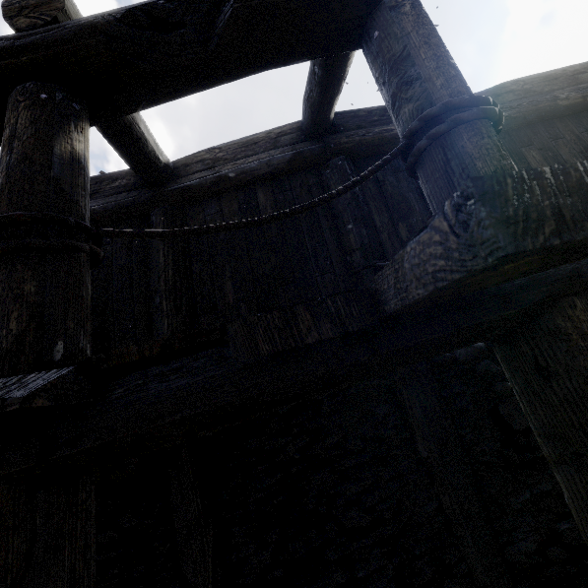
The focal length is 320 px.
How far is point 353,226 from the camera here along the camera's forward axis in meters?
3.86

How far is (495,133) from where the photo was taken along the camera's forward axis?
65.1 inches

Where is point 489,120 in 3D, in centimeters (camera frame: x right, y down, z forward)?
(104, -92, 170)

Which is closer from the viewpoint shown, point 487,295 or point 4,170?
point 487,295

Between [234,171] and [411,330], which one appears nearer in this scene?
[411,330]

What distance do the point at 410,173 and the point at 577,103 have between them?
4803 mm

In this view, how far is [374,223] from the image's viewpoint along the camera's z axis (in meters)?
3.98

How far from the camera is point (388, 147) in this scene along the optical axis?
434cm

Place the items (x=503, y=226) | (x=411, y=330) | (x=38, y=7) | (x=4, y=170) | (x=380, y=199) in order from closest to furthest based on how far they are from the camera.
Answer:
(x=503, y=226)
(x=411, y=330)
(x=4, y=170)
(x=38, y=7)
(x=380, y=199)

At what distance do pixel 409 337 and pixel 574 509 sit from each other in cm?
96

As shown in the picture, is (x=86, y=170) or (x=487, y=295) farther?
(x=86, y=170)

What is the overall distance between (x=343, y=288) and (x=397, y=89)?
7.09ft

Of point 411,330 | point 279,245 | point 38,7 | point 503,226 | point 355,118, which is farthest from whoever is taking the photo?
point 355,118

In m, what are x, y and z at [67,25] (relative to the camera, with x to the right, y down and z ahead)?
(-1.30, -1.54, 1.79)

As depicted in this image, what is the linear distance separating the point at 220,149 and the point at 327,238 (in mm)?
2040

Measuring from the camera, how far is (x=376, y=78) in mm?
2108

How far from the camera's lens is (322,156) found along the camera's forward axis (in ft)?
13.8

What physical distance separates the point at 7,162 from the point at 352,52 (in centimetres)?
299

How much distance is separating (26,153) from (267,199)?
9.04 ft

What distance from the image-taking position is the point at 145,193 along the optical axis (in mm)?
4041

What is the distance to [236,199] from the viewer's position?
410cm

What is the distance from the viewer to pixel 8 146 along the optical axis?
5.27 feet

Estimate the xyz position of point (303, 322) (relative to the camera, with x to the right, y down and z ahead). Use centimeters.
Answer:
(3, 9, 103)
